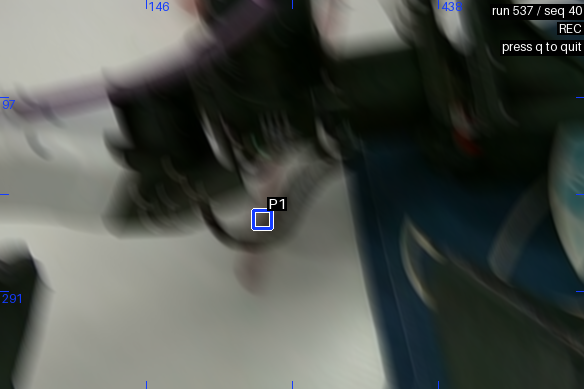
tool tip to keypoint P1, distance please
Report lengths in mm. 337 mm.
